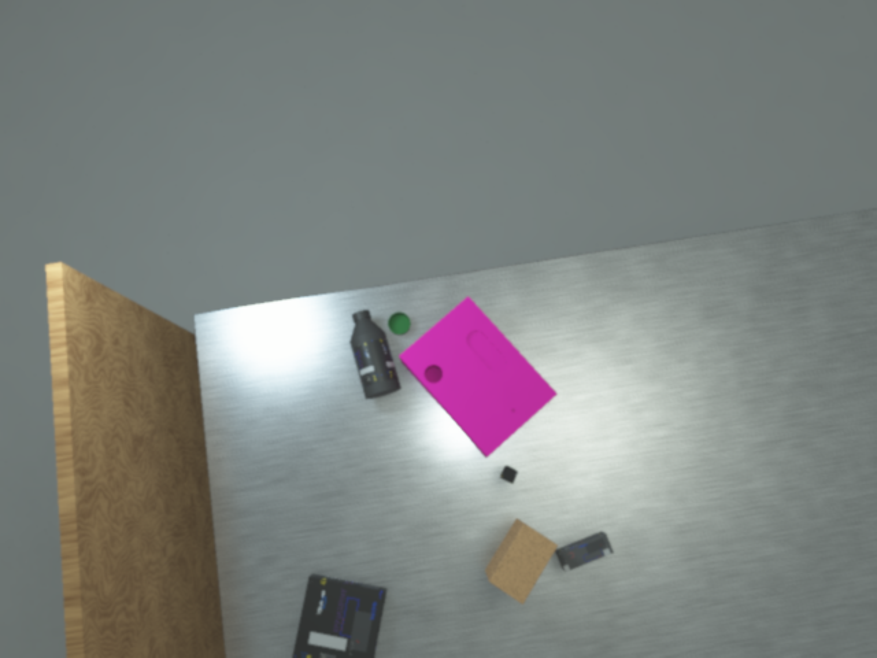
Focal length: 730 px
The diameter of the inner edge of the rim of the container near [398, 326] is 3.5 cm.
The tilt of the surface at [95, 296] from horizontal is 90°.
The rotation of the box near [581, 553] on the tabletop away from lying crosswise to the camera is 21°.
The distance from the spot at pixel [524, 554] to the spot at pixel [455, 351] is 31.3 cm.
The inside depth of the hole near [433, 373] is 3.0 cm.
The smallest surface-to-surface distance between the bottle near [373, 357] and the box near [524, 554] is 27.2 cm.
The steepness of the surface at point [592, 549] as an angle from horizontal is 1°.
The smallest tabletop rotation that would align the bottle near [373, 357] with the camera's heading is 13°.
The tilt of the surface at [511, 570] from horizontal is 0°.
